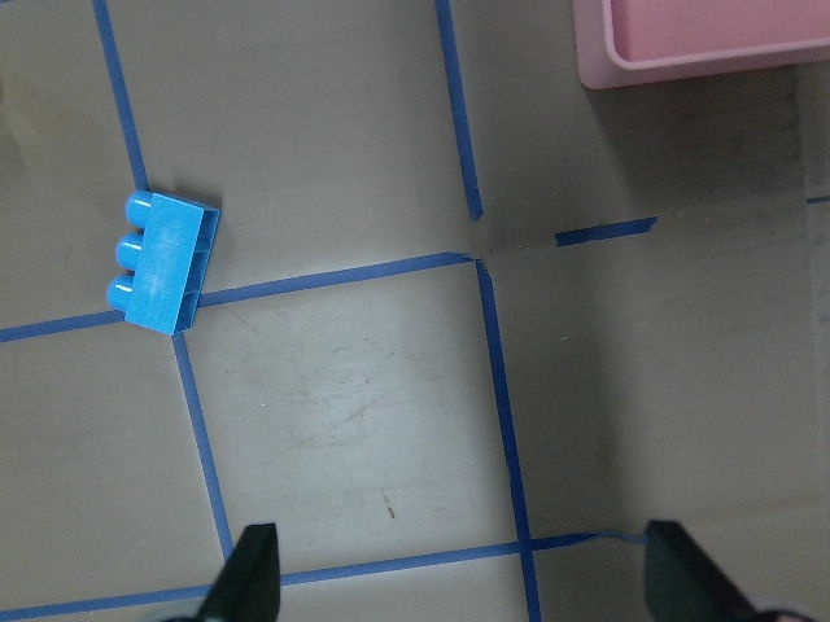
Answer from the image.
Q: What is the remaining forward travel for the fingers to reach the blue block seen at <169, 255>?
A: 26.8 centimetres
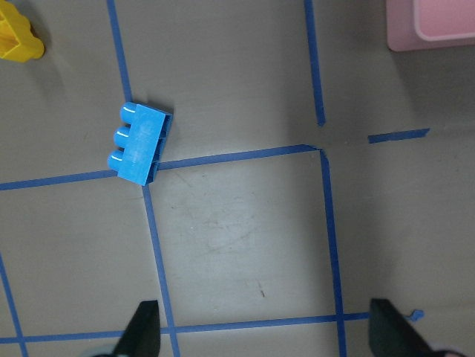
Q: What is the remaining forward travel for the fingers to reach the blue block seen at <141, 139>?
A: 26.9 centimetres
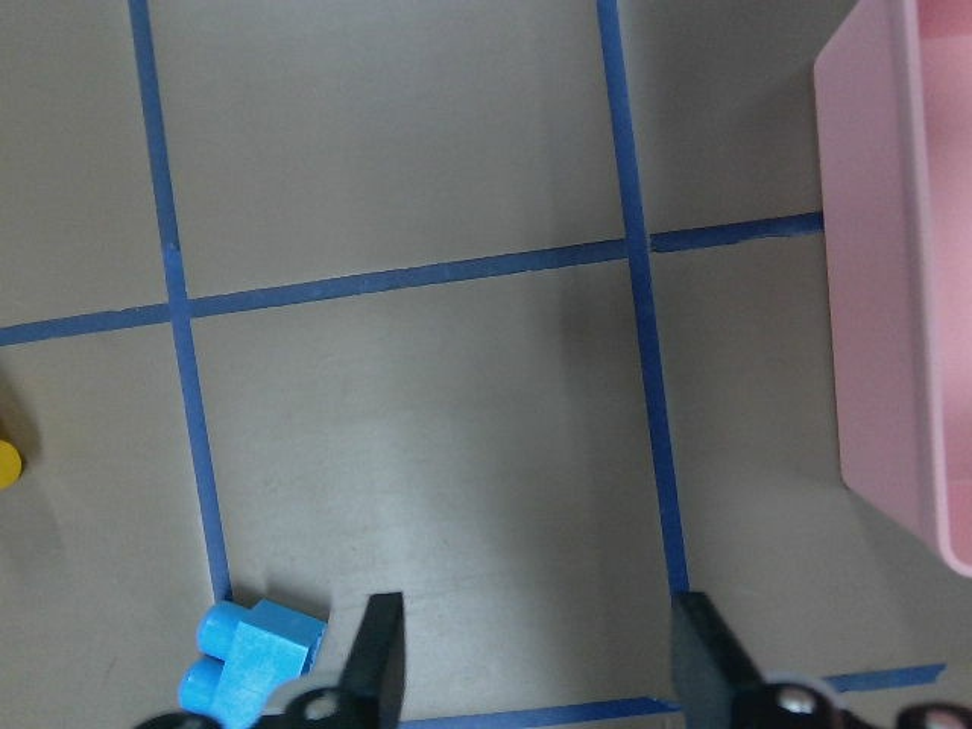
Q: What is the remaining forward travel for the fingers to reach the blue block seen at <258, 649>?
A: 17.1 centimetres
